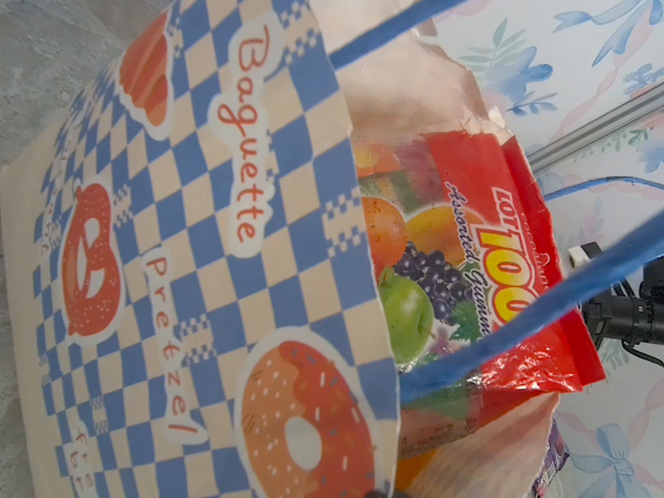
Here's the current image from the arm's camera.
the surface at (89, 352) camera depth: 19.7 centimeters
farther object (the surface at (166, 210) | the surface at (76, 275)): The surface at (76, 275)
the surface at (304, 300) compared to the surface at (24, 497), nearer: The surface at (304, 300)
